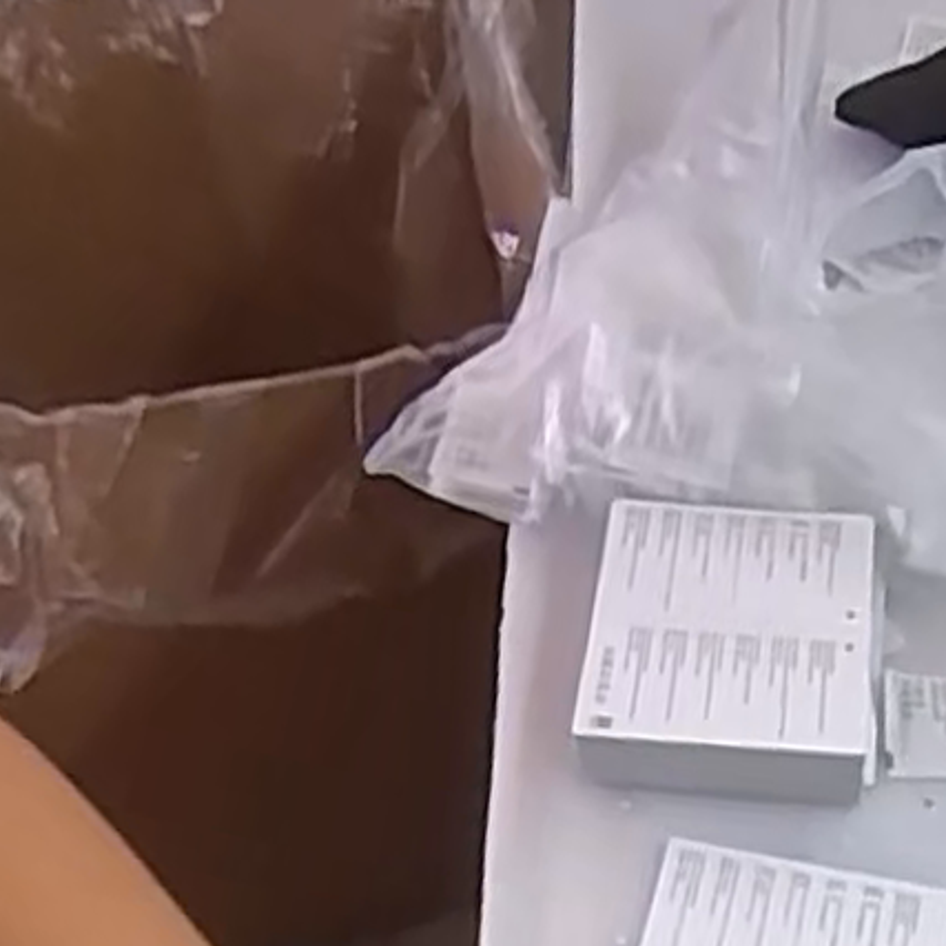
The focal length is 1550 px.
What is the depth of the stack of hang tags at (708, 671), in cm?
50.6
